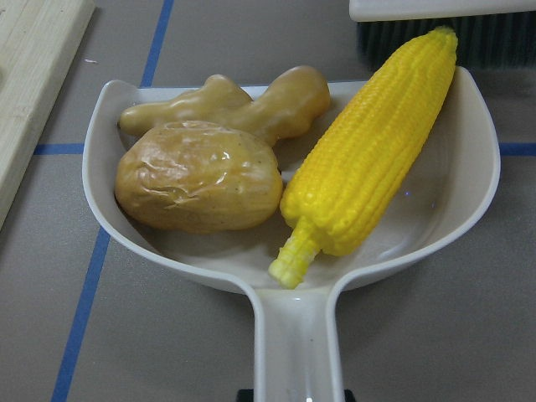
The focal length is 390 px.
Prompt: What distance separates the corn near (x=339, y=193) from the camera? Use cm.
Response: Close to 18.7 cm.

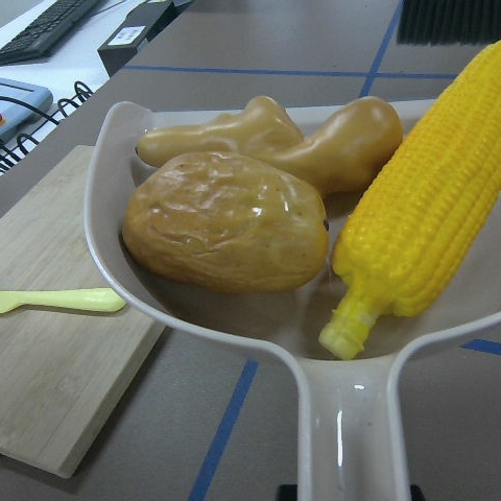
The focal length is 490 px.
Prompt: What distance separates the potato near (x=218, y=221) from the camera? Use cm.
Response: Close to 17.0 cm.

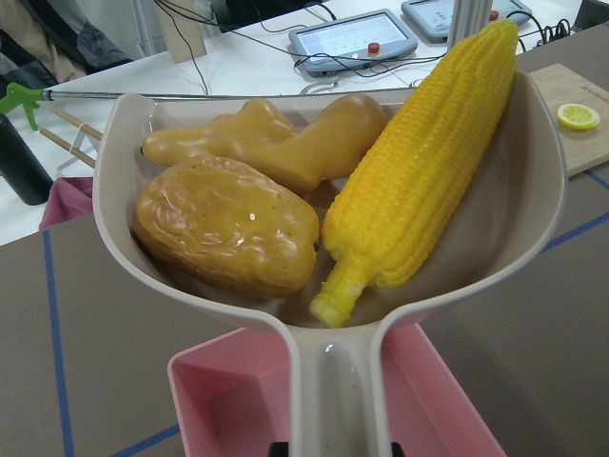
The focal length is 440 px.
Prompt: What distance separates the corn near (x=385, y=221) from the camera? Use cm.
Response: Close to 18.5 cm.

